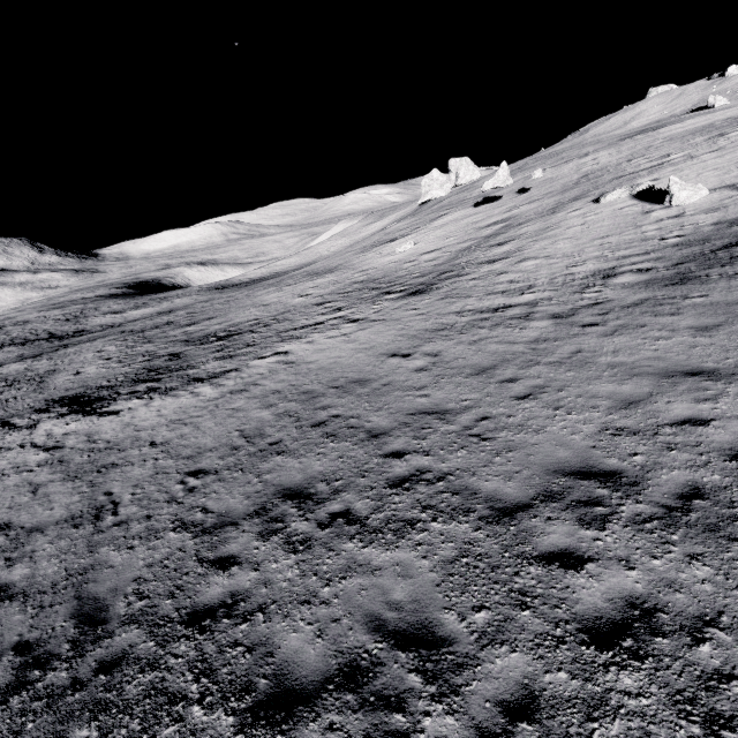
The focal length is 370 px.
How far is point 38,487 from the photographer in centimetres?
1183

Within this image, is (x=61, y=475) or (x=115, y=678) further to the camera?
(x=61, y=475)

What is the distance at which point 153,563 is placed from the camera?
7.40m

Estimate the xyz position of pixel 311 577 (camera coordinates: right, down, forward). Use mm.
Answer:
(-953, 3475, 6160)

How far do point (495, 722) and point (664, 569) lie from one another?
290 cm

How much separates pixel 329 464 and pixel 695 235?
60.0ft

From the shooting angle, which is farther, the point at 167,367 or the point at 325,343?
the point at 167,367

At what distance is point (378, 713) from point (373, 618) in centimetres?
110

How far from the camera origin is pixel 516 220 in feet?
97.6

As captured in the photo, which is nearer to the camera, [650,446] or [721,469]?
[721,469]

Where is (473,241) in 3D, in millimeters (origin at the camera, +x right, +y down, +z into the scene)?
(8290, -10122, 29312)

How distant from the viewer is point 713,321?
9.95 metres

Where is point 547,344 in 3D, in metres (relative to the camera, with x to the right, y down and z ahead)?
(5.73, -0.80, 11.87)

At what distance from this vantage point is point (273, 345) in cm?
2127

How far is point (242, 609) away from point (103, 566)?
12.9ft

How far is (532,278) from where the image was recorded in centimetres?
1831

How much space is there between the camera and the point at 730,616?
4.14 meters

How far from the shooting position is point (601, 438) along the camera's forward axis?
7309mm

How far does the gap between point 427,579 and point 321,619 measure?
65.7 inches

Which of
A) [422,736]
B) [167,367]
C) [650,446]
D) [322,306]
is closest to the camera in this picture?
[422,736]

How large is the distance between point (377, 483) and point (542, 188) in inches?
1522

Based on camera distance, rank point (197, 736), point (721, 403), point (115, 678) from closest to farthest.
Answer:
point (197, 736)
point (115, 678)
point (721, 403)

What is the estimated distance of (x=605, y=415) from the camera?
25.8ft
